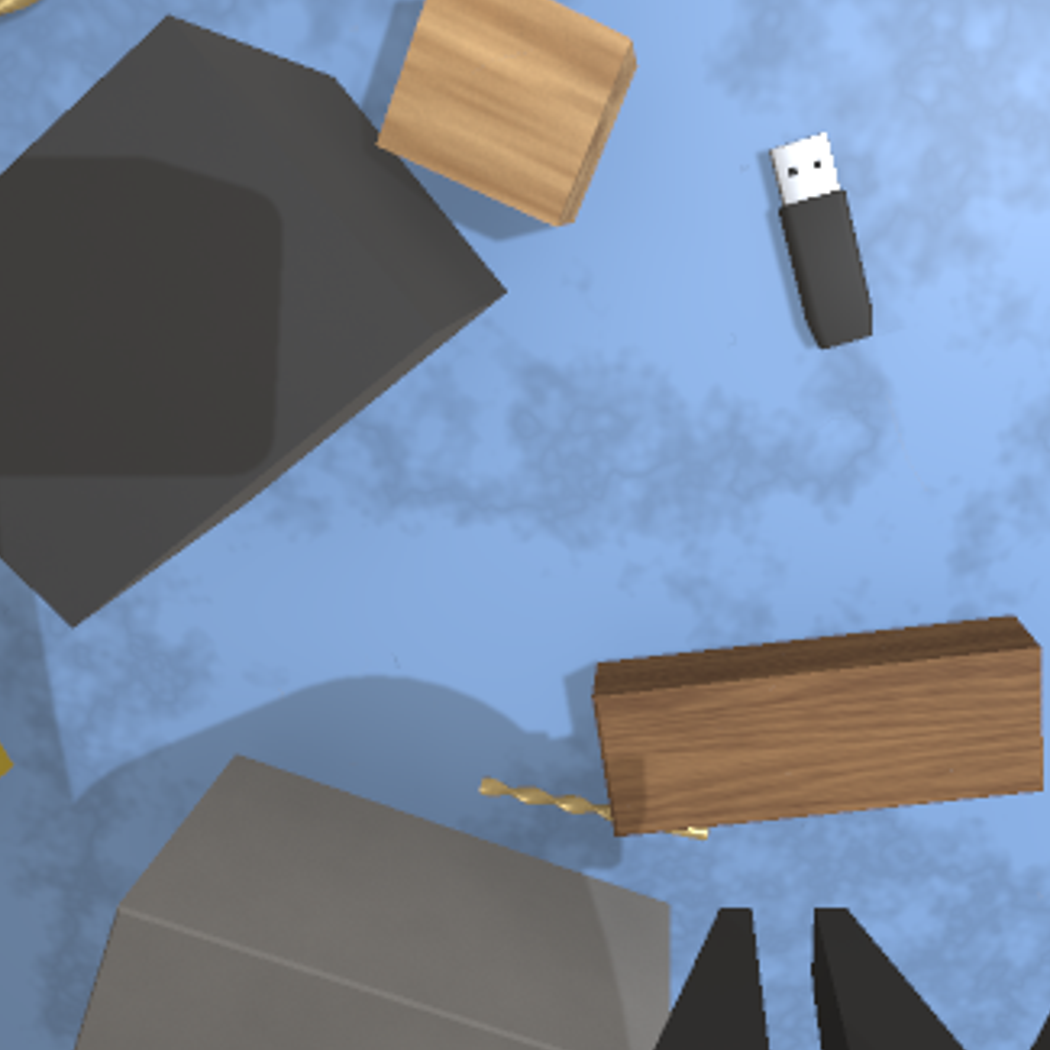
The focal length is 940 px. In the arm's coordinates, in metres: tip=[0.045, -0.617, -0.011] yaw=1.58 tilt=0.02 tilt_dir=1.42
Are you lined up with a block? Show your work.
Block: at (822, 725)
Where the gripper would land: (745, 709)
Error right in the picture ≈ 0.018 m
Error up in the picture ≈ -0.004 m
Picture right, in the arm's axes = (cos(yaw), sin(yaw)) = (cos(1.58), sin(1.58)) = (-0.009, 1.000)
Picture up, in the arm's axes = (-sin(yaw), cos(yaw)) = (-1.000, -0.009)
Move = error right × picture right + error up × picture up = 0.018 × (-0.009, 1.000) + (-0.004) × (-1.000, -0.009) = (0.004, 0.018) m
Goal = tip + move = (0.045, -0.617) + (0.004, 0.018) = (0.049, -0.599) m
Distance to move = √(0.004² + 0.018²) = 0.018 m
Lined up (within 0.02 m)? 0.018 < 0.02, so yes
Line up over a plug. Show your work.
Plug: at (822, 243)
Where the gripper would land: (745, 709)
Error right in the picture ≈ 0.016 m
Error up in the picture ≈ 0.105 m
Picture right, in the arm's axes = (cos(yaw), sin(yaw)) = (cos(1.58), sin(1.58)) = (-0.009, 1.000)
Picture up, in the arm's axes = (-sin(yaw), cos(yaw)) = (-1.000, -0.009)
Move = error right × picture right + error up × picture up = 0.016 × (-0.009, 1.000) + 0.105 × (-1.000, -0.009) = (-0.105, 0.015) m
Goal = tip + move = (0.045, -0.617) + (-0.105, 0.015) = (-0.060, -0.602) m
Distance to move = √((-0.105)² + 0.015²) = 0.106 m
Lined up before moving (within 0.02 m)? 0.106 ≥ 0.02, so no
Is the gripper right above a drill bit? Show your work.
Drill bit: at (570, 802)
Where the gripper would land: (745, 709)
Error right in the picture ≈ -0.043 m
Error up in the picture ≈ -0.037 m
Picture right, in the arm's axes = (cos(yaw), sin(yaw)) = (cos(1.58), sin(1.58)) = (-0.009, 1.000)
Picture up, in the arm's axes = (-sin(yaw), cos(yaw)) = (-1.000, -0.009)
Move = error right × picture right + error up × picture up = -0.043 × (-0.009, 1.000) + (-0.037) × (-1.000, -0.009) = (0.037, -0.043) m
Goal = tip + move = (0.045, -0.617) + (0.037, -0.043) = (0.082, -0.660) m
Distance to move = √(0.037² + (-0.043)²) = 0.057 m
Lined up (within 0.02 m)? 0.057 ≥ 0.02, so no
